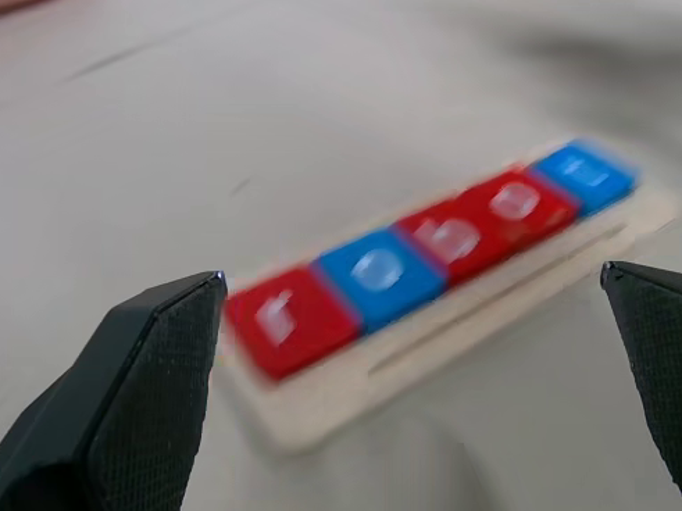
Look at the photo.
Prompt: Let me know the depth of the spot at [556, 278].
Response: Looks like 183 mm.

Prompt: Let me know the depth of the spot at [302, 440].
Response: Looks like 136 mm.

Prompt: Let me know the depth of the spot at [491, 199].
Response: Looks like 196 mm.

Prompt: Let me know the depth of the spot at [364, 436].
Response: Looks like 139 mm.

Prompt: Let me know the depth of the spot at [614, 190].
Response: Looks like 200 mm.

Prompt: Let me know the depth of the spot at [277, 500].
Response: Looks like 126 mm.

